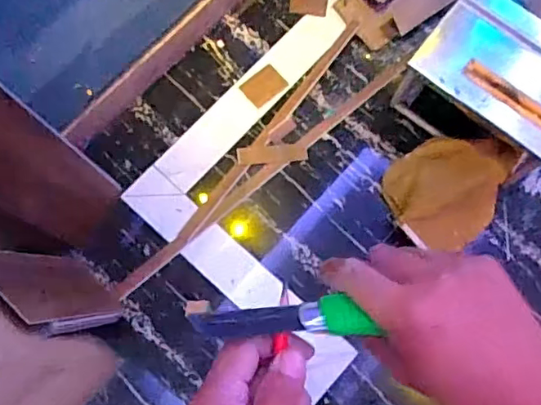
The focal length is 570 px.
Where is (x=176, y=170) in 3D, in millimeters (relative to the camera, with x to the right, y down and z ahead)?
(-236, -81, 1417)

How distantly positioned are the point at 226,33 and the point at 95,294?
2.415 ft

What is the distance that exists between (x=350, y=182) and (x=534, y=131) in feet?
1.44

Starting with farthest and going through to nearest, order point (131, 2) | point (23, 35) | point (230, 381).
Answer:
point (131, 2), point (23, 35), point (230, 381)

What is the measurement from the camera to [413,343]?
324mm

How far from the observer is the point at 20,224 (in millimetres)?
1185

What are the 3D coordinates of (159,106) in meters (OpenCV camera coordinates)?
(-0.279, -0.242, 1.433)

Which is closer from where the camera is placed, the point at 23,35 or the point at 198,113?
the point at 23,35

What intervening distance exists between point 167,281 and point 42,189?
361mm

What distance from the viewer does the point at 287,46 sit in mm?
1484

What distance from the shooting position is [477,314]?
0.32 m

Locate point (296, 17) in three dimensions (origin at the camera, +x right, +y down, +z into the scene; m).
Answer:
(0.068, -0.487, 1.495)

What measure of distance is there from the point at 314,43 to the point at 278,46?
9.5 centimetres

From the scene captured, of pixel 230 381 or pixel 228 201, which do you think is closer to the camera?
pixel 230 381

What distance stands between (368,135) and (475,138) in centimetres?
25.8

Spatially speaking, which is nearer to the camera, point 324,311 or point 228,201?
point 324,311

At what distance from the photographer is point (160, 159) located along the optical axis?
4.655ft

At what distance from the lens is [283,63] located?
1.48m

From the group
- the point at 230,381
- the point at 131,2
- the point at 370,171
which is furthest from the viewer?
the point at 370,171

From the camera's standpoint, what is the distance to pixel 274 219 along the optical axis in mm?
1426

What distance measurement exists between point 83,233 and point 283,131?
54.9 centimetres

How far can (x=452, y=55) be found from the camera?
125.0 centimetres

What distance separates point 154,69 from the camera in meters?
1.41
